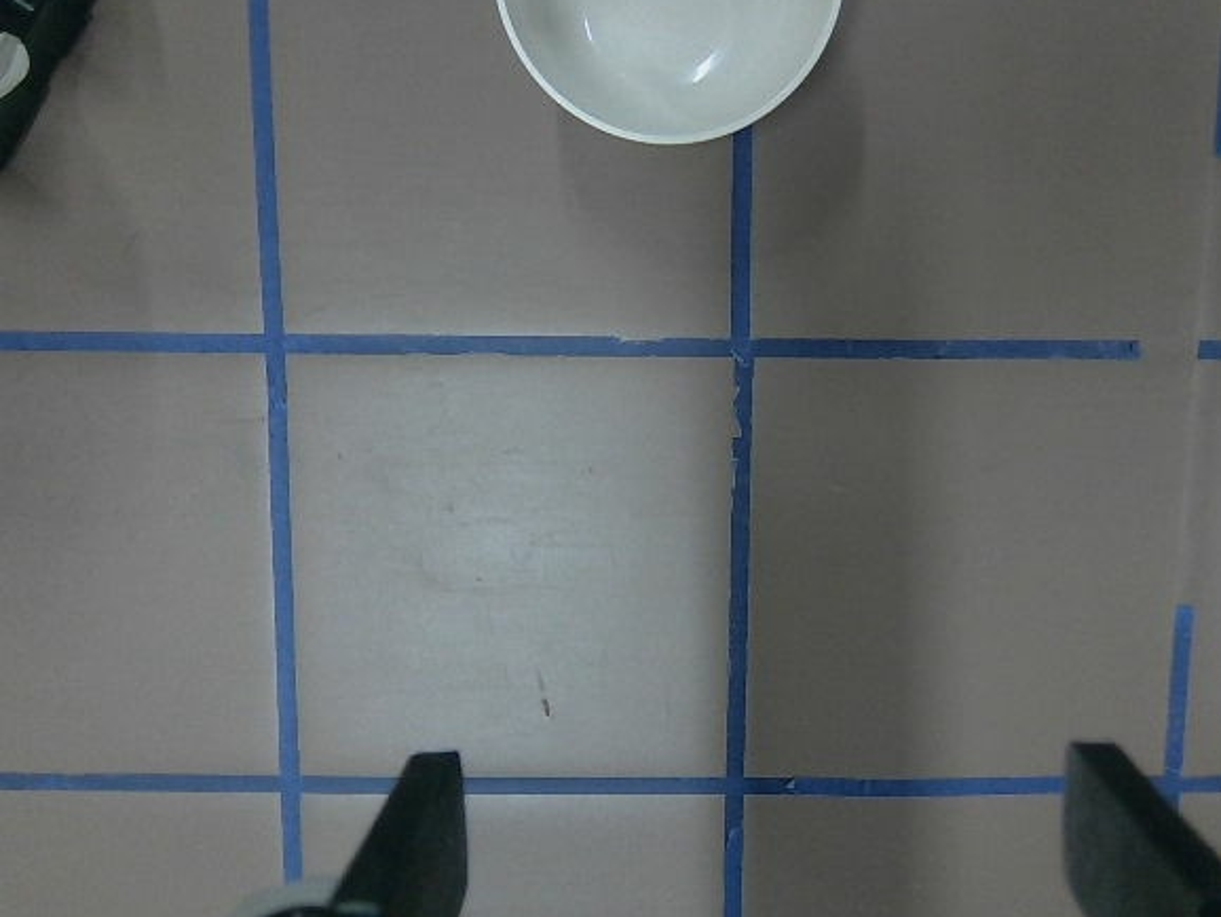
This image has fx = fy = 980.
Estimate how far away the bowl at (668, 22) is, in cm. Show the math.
Actual size ≈ 15.2 cm
Edges: (503, 24), (833, 24)
Size in the image = 833 − 503 = 330 px
Distance from the camera = focal length × actual size / size in the image = 980 × 15.2 / 330 = 45.1 cm
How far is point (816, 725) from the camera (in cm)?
53.3
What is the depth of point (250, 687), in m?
0.525
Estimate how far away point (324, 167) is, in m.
0.492
